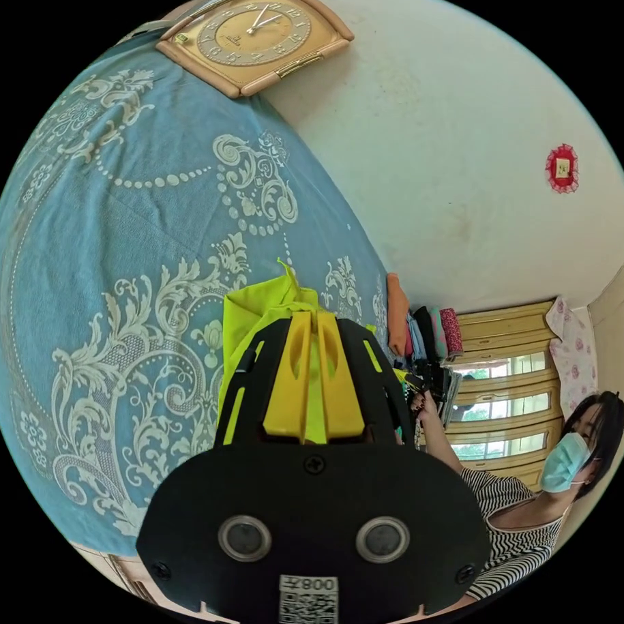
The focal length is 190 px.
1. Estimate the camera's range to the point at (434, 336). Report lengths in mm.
1380
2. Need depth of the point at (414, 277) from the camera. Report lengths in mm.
1306
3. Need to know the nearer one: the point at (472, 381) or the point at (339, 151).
point at (339, 151)
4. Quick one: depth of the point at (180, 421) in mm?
191
